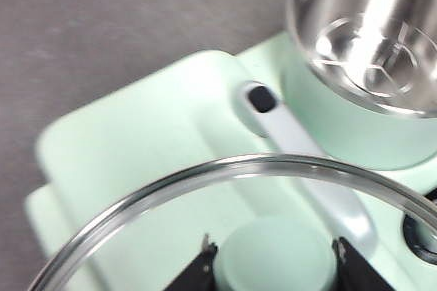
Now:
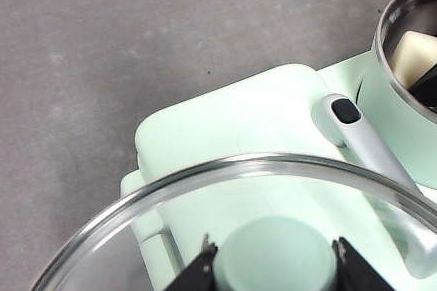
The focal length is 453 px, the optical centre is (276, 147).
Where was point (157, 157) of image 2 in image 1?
[64, 171]
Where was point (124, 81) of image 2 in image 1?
[33, 85]
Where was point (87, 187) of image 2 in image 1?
[1, 208]
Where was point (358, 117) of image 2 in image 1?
[275, 105]
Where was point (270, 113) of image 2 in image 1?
[188, 108]
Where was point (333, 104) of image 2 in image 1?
[250, 93]
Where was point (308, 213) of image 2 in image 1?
[235, 213]
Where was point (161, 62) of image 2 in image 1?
[73, 60]
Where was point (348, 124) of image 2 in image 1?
[266, 113]
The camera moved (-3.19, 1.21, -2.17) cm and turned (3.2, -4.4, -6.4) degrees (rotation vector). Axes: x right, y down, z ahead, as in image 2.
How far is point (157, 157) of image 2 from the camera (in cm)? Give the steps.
Match in image 1: (64, 171)
Lens distortion: small
Without the rotation = (64, 171) rotated by (-3.2, 4.4, 6.4) degrees = (102, 174)
Parallax in x = 102 - 157 = -55 px
Pixels from centre = 102 - 276 = -174 px
Depth = (focal length * move right - pixels from centre * move ahead) / parallax = (453 * (-3.19) - (-174) * (-2.17)) / (-55) = (-1445.07 - 377.58) / (-55) = -1822.65 / (-55) = 33.1 cm
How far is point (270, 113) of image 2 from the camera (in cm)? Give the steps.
Match in image 1: (188, 108)
Lens distortion: small
Without the rotation = (188, 108) rotated by (-3.2, 4.4, 6.4) degrees = (227, 126)
Parallax in x = 227 - 270 = -43 px
Pixels from centre = 227 - 276 = -49 px
Depth = (focal length * move right - pixels from centre * move ahead) / parallax = (453 * (-3.19) - (-49) * (-2.17)) / (-43) = (-1445.07 - 106.33) / (-43) = -1551.4 / (-43) = 36.1 cm
